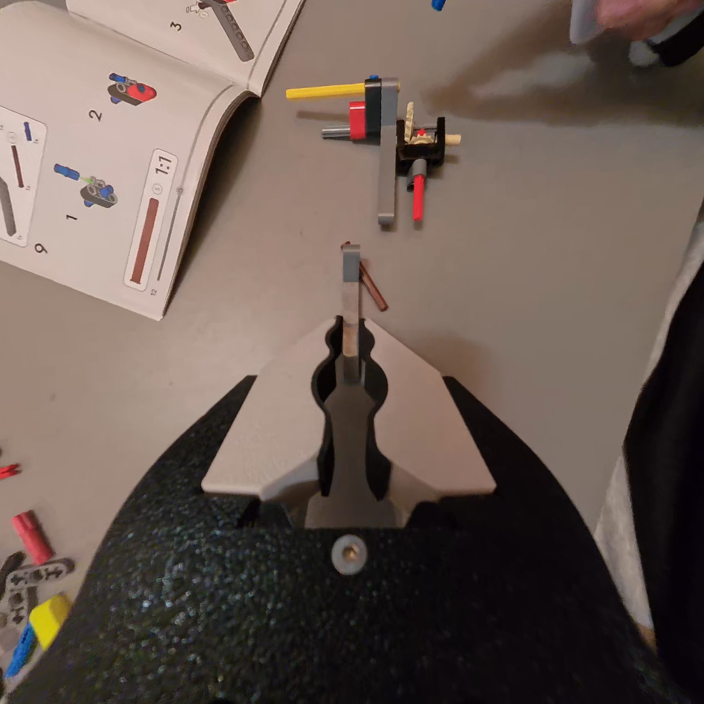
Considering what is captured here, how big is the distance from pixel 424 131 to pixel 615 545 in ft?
0.980

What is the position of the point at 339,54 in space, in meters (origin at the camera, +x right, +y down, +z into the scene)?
(-0.007, -0.166, 0.164)

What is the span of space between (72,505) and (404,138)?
23.8 cm

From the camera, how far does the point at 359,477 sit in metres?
0.150

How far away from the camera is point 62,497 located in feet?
0.446

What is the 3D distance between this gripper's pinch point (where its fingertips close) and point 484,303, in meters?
0.075

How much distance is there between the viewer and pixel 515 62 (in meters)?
0.174

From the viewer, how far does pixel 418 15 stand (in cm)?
17.0

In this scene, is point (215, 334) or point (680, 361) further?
point (680, 361)

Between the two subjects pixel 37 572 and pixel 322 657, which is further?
pixel 37 572

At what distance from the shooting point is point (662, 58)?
0.556 feet

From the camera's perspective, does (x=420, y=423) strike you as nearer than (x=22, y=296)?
Yes

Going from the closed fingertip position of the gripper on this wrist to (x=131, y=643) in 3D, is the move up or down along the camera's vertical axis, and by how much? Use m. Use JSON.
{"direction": "down", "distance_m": 0.055}

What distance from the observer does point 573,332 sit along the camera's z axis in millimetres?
167

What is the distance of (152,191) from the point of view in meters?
0.135

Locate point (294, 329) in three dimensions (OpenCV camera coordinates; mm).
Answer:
(-30, -12, 152)

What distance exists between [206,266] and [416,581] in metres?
0.155

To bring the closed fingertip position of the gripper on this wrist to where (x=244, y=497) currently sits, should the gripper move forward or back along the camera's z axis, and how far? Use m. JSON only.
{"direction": "back", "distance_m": 0.090}

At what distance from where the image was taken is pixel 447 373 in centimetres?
15.8

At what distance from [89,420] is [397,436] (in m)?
0.150

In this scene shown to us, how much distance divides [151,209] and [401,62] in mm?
159

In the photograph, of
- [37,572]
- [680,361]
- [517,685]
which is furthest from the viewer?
[680,361]

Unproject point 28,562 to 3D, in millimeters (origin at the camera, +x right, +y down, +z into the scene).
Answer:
(-145, 94, 132)

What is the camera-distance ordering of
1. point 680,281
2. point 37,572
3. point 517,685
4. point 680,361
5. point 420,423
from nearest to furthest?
point 517,685 → point 420,423 → point 37,572 → point 680,361 → point 680,281

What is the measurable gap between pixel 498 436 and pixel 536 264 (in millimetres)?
133

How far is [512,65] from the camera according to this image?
17.4 cm

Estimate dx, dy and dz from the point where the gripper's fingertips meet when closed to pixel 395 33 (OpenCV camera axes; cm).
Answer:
(2.5, -16.7, 1.6)
